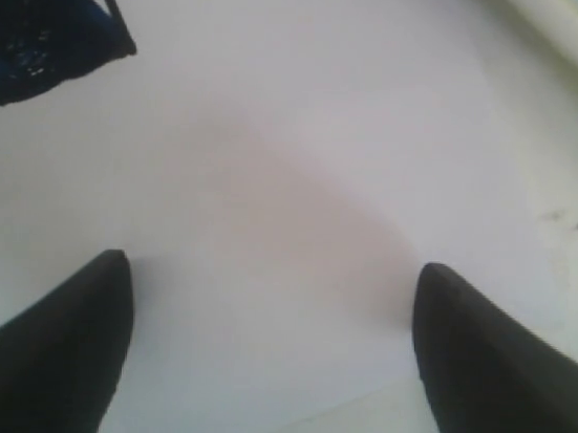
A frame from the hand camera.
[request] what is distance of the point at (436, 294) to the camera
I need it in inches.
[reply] 4.3
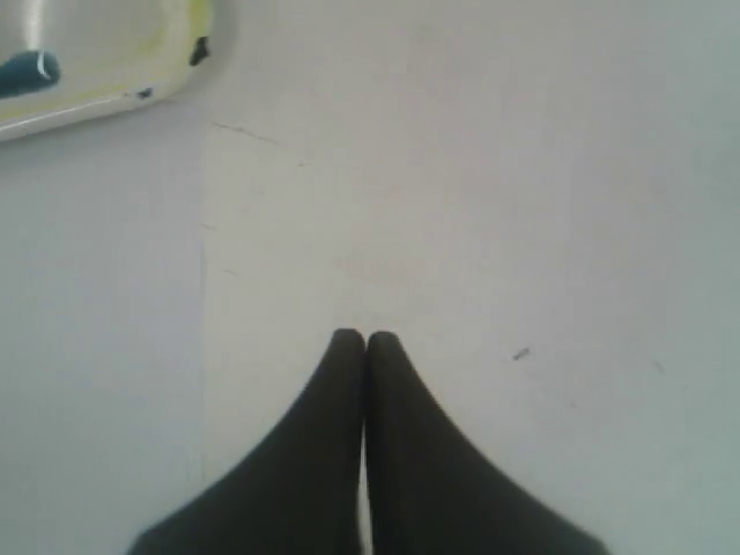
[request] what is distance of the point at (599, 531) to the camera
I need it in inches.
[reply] 9.4
